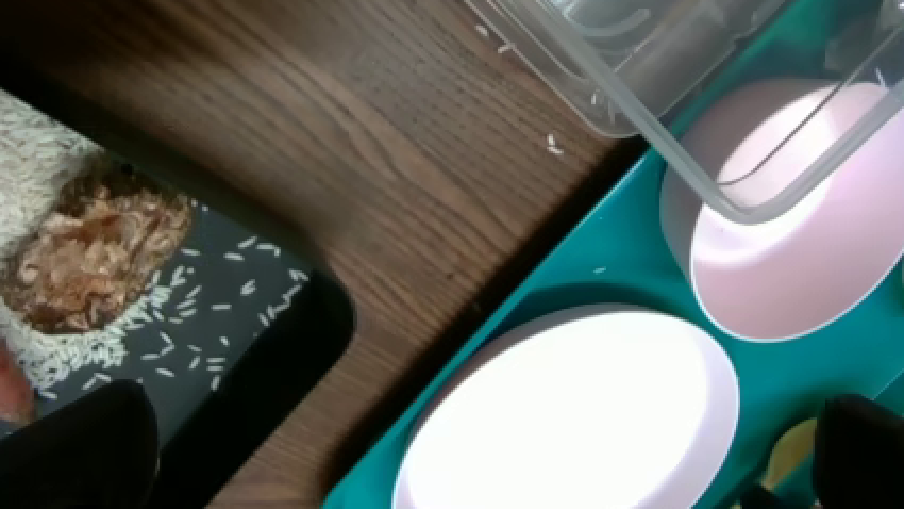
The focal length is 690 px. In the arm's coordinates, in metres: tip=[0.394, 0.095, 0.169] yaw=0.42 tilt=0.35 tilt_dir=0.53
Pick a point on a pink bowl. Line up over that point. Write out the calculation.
Pink bowl: pixel (779, 275)
Going straight down, the gripper lands at: (318, 79)
Offset right in the image ≈ 0.205 m
Offset up in the image ≈ -0.108 m
Image right, in the arm's axes = (cos(yaw), sin(yaw)) = (cos(0.42), sin(0.42)) = (0.913, 0.408)
Image up, in the arm's axes = (-sin(yaw), cos(yaw)) = (-0.408, 0.913)
Move = offset right × image right + offset up × image up = 0.205 × (0.913, 0.408) + (-0.108) × (-0.408, 0.913) = (0.231, -0.015) m
Goal = tip + move = (0.394, 0.095) + (0.231, -0.015) = (0.625, 0.080) m
Length of the move = √(0.231² + (-0.015)²) = 0.231 m
Lined up before the move (within 0.02 m)? 0.231 ≥ 0.02, so no
